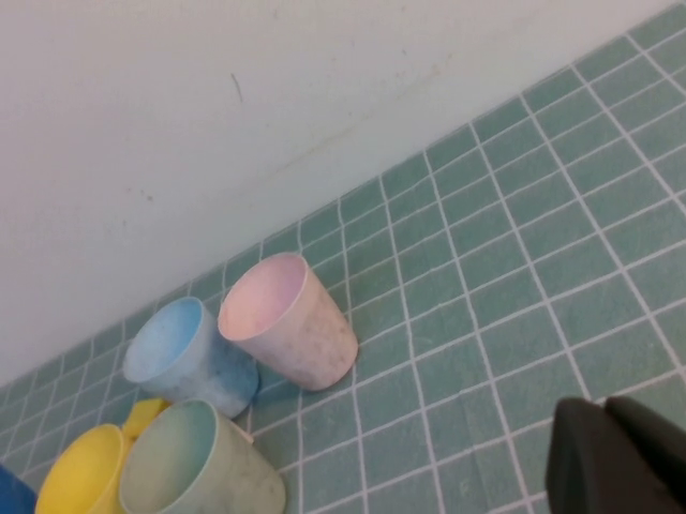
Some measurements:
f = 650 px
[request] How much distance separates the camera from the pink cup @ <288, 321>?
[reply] approx. 41.0 cm
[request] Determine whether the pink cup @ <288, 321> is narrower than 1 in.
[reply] no
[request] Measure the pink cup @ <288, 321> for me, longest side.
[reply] approx. 10.3 cm
